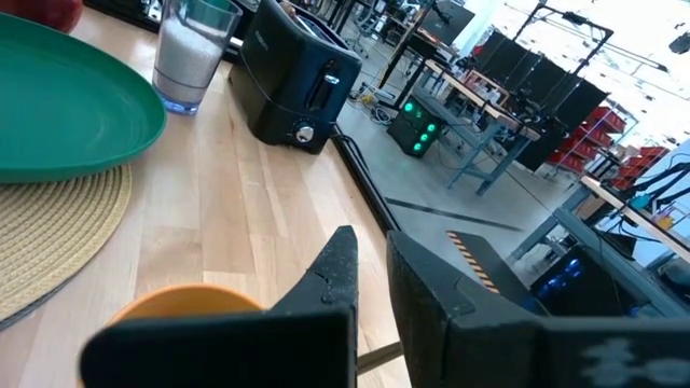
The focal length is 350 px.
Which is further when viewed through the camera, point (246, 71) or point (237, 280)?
point (246, 71)

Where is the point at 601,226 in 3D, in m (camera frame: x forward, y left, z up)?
(2.804, -2.078, -0.268)

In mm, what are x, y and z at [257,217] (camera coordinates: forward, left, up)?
(375, 90, -25)

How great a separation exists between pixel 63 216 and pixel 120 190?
52 millimetres

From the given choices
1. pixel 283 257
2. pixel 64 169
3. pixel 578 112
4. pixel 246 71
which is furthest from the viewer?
pixel 578 112

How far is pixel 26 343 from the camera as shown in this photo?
0.625 ft

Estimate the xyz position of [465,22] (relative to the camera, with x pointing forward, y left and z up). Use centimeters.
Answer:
(338.6, -119.0, 165.8)

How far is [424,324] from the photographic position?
75 millimetres

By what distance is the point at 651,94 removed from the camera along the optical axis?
366.3 cm

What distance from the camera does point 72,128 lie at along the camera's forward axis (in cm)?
32.0

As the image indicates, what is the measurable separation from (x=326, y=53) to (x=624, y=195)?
300.8 centimetres

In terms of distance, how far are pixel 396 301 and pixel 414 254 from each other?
1.6 cm

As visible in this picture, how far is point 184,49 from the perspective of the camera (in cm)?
40.6

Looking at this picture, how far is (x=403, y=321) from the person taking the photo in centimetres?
8.8

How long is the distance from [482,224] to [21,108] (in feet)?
10.40

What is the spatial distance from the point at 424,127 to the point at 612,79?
2.37 m

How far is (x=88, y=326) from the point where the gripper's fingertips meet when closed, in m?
0.20

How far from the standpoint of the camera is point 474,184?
3729mm

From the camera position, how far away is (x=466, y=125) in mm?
3275

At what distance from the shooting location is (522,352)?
4.2 cm

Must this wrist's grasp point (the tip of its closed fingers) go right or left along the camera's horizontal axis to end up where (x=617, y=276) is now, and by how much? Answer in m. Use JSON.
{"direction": "right", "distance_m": 1.777}

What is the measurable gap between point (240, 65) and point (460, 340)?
0.60 m

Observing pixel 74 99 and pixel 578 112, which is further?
pixel 578 112

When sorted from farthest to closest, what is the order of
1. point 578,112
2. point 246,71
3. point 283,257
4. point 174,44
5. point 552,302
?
1. point 578,112
2. point 552,302
3. point 246,71
4. point 174,44
5. point 283,257

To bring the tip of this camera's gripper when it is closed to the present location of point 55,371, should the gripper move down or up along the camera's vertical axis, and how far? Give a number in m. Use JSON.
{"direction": "down", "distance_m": 0.077}

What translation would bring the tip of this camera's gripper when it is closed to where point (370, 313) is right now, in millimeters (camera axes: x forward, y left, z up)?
(238, -17, -99)
